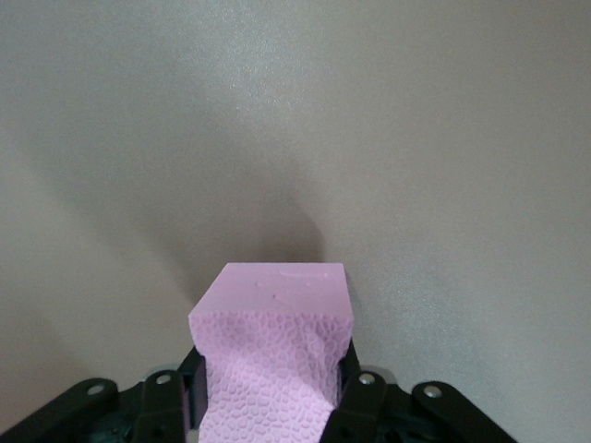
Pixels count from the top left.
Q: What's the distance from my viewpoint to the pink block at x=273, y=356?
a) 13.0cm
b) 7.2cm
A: a) 13.0cm
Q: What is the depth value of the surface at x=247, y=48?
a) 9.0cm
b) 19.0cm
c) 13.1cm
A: b) 19.0cm
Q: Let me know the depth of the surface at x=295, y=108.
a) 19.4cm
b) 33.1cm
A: a) 19.4cm
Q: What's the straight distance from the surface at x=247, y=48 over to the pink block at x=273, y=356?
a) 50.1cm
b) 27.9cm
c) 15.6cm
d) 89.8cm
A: c) 15.6cm
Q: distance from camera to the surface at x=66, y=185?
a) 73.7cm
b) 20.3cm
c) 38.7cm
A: b) 20.3cm
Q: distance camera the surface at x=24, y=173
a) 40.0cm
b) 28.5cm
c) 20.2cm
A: c) 20.2cm
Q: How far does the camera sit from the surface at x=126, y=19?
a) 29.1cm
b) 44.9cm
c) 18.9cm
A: c) 18.9cm
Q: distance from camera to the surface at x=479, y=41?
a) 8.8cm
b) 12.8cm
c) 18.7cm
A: c) 18.7cm
